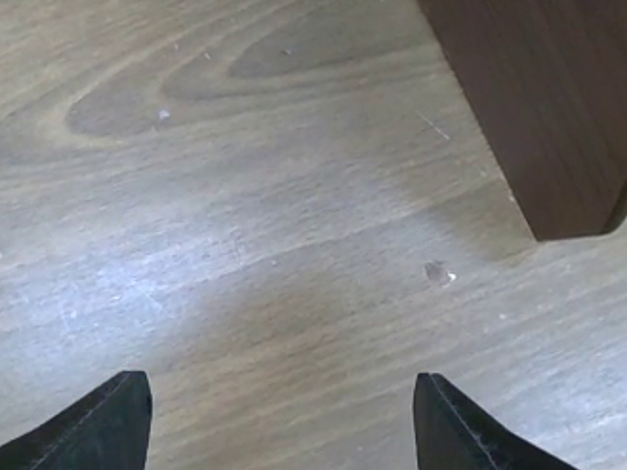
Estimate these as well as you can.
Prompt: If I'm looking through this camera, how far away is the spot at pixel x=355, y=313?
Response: Approximately 25.8 cm.

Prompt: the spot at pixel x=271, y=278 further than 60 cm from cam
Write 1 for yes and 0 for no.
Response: 0

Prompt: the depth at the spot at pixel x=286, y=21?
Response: Depth: 26.5 cm.

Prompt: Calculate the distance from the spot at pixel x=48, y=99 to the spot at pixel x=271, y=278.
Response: It's about 9.6 cm.

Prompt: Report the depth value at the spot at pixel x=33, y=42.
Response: The depth is 25.5 cm.

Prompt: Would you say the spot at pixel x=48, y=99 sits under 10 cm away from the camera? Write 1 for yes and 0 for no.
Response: 0

